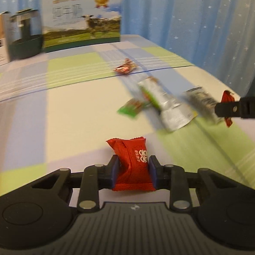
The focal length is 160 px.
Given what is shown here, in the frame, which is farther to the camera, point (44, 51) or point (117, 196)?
point (44, 51)

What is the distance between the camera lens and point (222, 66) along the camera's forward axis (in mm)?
864

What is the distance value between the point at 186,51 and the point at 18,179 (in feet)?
2.92

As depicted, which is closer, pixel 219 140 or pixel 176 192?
pixel 176 192

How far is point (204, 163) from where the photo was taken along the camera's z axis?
0.18 m

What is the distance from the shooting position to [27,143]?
0.619 feet

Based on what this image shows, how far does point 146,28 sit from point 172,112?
0.64m

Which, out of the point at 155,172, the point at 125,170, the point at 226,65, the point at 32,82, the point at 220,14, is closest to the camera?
the point at 155,172

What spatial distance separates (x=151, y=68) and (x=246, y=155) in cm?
28.0

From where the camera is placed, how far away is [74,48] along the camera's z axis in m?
0.47

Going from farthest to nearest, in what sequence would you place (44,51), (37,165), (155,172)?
(44,51), (37,165), (155,172)

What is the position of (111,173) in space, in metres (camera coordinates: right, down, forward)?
(-0.011, 0.030, 0.102)

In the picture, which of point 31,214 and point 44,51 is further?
point 44,51

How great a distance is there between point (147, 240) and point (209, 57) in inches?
41.98

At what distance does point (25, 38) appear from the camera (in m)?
0.40

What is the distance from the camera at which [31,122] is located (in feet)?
0.71

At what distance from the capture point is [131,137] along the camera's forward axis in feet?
0.68

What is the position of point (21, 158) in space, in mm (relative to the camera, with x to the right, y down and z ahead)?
(-136, 41, 171)

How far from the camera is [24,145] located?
7.31 inches

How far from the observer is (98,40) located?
0.50 metres

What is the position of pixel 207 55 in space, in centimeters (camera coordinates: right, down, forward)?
(50.1, -44.8, 84.0)

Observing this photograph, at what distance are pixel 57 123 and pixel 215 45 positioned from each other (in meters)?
0.99

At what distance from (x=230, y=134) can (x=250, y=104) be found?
133 millimetres
